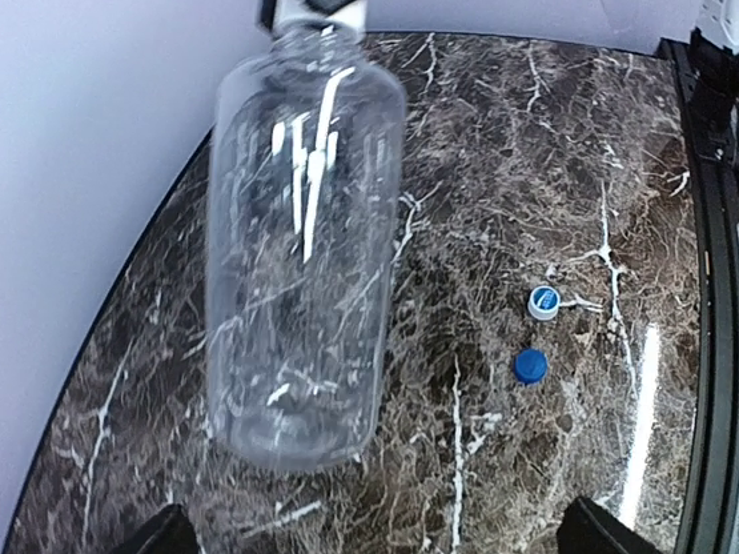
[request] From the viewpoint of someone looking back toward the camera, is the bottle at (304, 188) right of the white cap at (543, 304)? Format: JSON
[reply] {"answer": "yes"}
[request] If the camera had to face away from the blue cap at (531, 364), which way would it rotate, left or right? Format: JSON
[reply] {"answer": "left"}
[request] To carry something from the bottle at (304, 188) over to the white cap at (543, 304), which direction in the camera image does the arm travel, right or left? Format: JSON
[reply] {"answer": "right"}
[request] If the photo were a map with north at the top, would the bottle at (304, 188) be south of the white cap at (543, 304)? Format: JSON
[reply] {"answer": "no"}
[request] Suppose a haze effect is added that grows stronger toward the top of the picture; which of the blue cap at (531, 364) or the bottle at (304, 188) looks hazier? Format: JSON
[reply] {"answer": "the bottle"}
